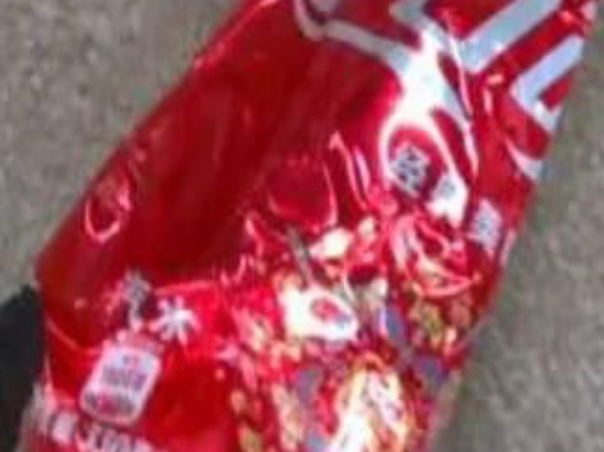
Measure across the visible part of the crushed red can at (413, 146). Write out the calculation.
True size ≈ 6.7 cm
Edge pixels: (194, 60), (533, 193)
Size in the image = sqrt((533 - 194)^2 + (193 - 60)^2) = 364 px
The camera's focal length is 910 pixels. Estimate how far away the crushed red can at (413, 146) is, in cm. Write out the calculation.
Distance = focal length * true size / size in the image = 910 * 6.7 / 364 = 16.8 cm
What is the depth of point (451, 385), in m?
0.172
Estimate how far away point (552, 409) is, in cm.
19.9
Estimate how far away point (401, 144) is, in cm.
16.5
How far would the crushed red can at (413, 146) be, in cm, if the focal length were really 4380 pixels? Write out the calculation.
Distance = focal length * true size / size in the image = 4380 * 6.7 / 364 = 80.6 cm
